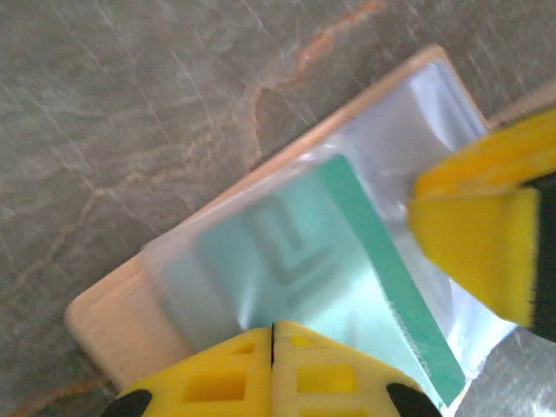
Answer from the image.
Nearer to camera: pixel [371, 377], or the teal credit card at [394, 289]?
Pixel [371, 377].
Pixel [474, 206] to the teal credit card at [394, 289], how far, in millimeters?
43 mm.
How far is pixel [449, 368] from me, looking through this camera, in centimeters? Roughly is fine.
13 cm.
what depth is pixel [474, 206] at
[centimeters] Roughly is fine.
9 cm.
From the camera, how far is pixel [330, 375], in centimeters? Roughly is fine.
7 cm.
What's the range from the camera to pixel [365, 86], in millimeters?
136 mm.
